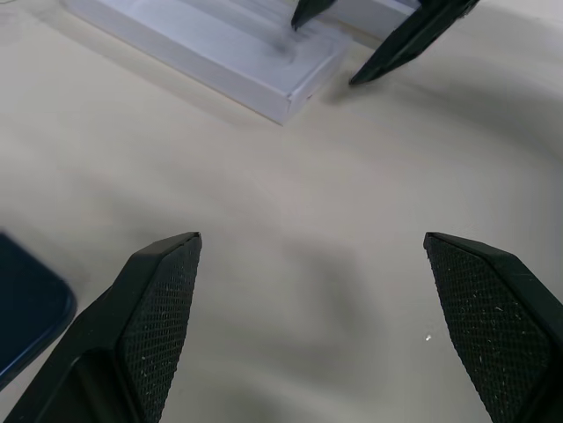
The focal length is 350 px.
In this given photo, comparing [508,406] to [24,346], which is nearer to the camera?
[508,406]

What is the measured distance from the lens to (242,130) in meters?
0.197

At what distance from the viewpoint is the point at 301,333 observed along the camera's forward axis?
0.416 feet

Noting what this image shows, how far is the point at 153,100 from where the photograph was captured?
7.84 inches

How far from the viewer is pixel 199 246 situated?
0.334 ft

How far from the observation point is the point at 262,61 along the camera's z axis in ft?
0.710

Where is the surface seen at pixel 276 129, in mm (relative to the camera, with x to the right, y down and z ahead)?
(-3, -48, 202)

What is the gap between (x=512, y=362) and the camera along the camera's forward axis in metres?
0.064

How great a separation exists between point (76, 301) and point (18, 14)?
0.690 feet

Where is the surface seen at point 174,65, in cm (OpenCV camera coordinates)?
(-6.6, -9.1, 21.4)

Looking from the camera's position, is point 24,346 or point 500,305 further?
point 24,346

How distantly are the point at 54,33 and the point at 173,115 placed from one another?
0.343 ft

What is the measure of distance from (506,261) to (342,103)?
17.1cm

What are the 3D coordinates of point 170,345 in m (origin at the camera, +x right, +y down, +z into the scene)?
(-0.024, 0.029, 0.076)

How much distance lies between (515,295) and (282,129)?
158mm

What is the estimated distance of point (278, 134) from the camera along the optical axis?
19.9cm

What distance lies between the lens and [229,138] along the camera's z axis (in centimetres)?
19.1

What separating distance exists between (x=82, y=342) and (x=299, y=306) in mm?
88

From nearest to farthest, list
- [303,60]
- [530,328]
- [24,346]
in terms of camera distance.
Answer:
[530,328] → [24,346] → [303,60]

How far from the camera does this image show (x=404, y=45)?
0.182m

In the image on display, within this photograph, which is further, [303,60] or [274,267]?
[303,60]

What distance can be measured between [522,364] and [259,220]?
112mm

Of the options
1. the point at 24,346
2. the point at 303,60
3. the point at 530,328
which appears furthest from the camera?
the point at 303,60
